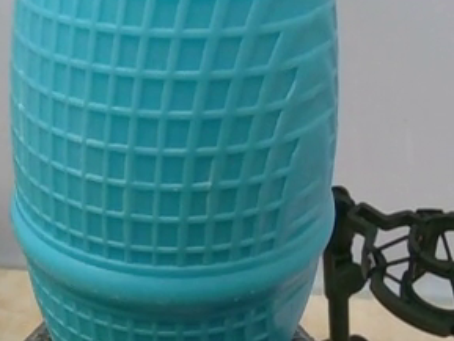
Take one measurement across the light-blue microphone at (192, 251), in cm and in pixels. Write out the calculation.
Real size ≈ 4.0 cm
Edge pixels: (24, 251), (321, 251)
Size in pixels = 321 - 24 = 297 px
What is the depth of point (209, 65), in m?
0.072
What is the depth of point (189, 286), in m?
0.083
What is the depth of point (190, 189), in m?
0.078
